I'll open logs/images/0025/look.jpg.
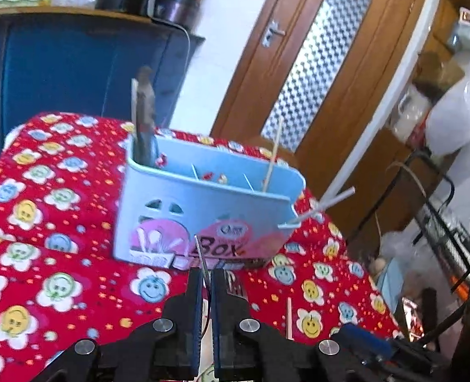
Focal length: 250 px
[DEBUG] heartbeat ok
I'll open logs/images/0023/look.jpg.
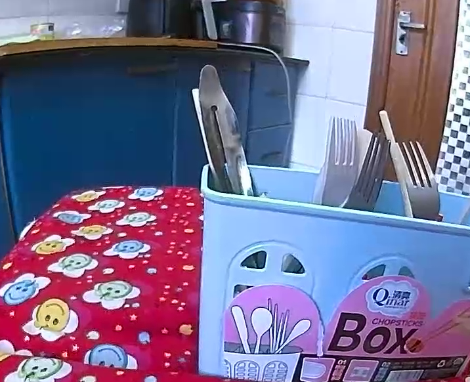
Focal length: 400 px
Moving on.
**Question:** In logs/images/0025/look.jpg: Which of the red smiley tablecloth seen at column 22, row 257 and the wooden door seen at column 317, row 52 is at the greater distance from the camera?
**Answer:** I'd go with the wooden door.

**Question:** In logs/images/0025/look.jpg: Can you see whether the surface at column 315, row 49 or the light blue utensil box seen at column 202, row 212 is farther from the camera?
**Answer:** My answer is the surface at column 315, row 49.

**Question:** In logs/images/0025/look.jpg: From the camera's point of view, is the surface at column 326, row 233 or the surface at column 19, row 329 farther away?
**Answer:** The surface at column 326, row 233 is deeper.

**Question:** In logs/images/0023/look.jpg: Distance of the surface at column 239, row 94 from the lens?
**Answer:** Roughly 1251 millimeters from the viewpoint.

